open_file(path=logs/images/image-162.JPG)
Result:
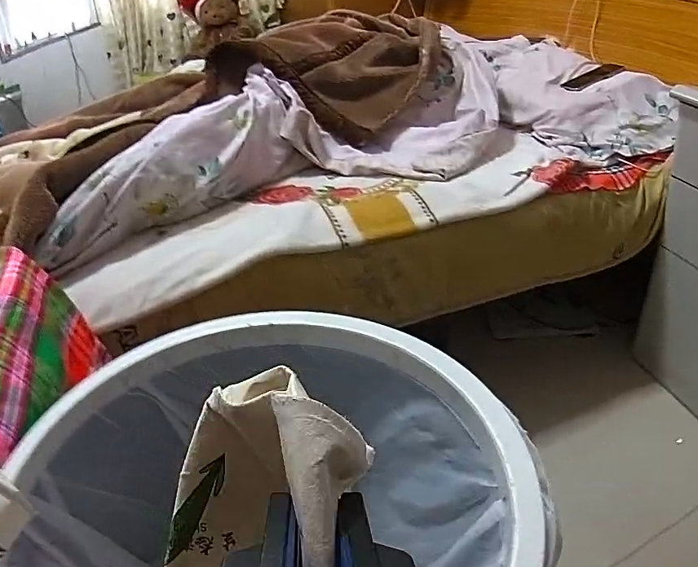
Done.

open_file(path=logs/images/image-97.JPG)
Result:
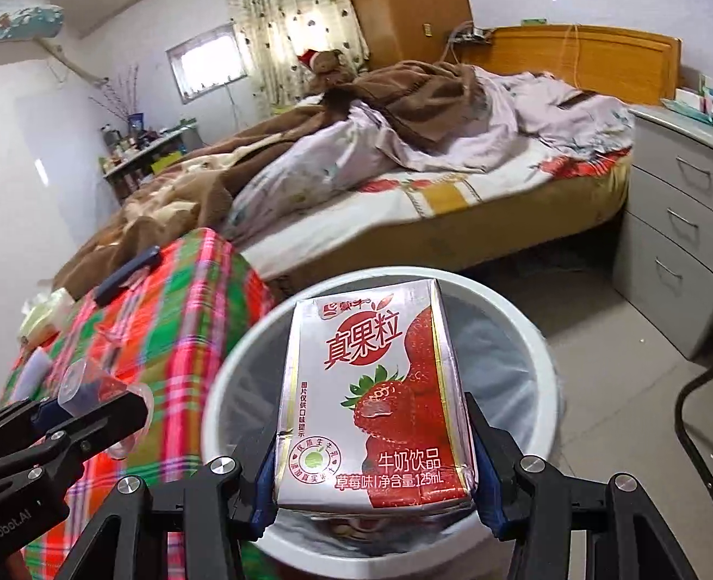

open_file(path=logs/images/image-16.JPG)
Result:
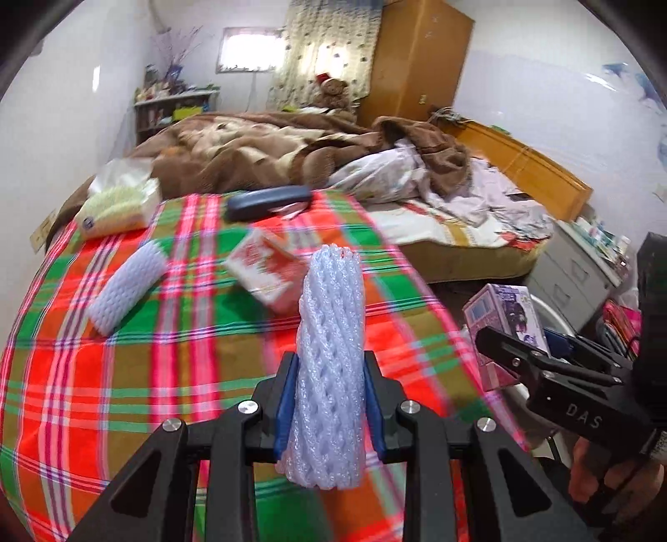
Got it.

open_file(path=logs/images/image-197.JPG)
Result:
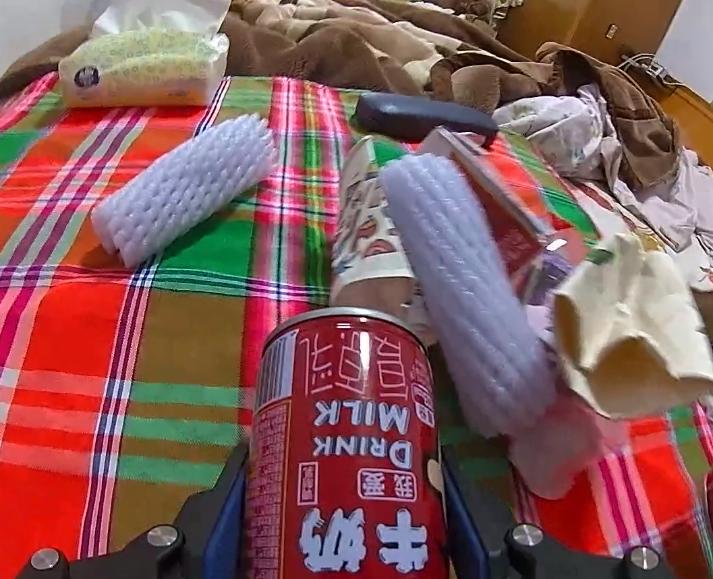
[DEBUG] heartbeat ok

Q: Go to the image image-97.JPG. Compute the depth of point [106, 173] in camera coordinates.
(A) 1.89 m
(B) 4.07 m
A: A
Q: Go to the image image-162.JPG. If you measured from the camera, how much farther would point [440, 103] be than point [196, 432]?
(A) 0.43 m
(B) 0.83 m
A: B
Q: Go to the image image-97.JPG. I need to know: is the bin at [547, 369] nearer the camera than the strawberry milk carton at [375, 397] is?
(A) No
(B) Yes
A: A
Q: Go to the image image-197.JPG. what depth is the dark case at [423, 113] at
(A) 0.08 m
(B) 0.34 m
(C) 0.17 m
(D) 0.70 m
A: B
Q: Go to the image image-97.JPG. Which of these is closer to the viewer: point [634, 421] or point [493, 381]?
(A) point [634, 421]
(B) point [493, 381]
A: B
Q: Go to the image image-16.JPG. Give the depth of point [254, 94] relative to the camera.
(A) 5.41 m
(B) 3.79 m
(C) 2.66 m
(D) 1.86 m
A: D
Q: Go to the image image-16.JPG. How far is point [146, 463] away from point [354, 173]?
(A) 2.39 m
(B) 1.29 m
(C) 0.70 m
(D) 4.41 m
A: C
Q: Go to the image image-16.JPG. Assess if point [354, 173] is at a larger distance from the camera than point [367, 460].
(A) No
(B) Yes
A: B
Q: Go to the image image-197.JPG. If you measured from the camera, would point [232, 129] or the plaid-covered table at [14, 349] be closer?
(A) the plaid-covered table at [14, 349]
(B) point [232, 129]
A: A
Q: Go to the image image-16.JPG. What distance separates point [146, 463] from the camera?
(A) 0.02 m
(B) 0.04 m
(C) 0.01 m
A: B
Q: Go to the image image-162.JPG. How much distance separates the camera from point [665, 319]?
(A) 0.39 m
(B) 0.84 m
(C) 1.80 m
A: B
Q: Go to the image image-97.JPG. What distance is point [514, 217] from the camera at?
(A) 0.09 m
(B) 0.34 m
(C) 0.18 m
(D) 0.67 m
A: D
